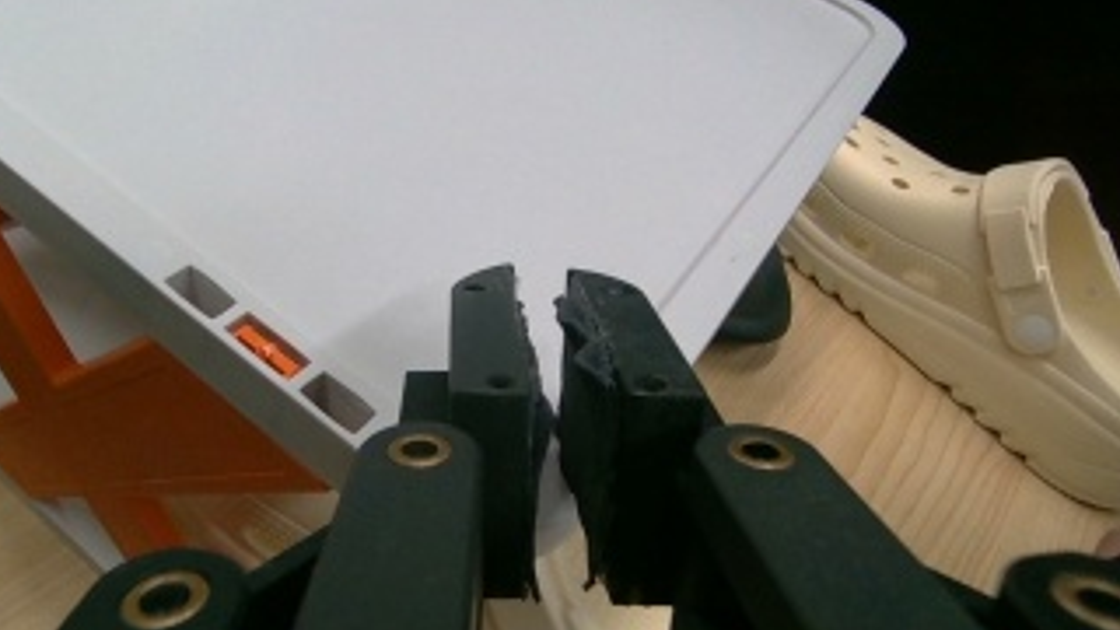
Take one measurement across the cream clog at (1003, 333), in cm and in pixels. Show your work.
Physical size ≈ 12.0 cm
Edges: (952, 394), (1098, 224)
Size in pixels = √((1098 - 952)² + (394 - 224)²) = 224 px
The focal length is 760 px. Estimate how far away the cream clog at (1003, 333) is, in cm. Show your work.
Distance = focal length · physical size / size in pixels = 760 · 12.0 / 224 = 40.7 cm
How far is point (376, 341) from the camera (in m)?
0.101
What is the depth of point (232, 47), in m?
0.152
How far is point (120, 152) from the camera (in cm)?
11.5
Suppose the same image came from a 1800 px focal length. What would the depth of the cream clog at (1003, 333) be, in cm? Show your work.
Distance = focal length · physical size / size in pixels = 1800 · 12.0 / 224 = 96.4 cm
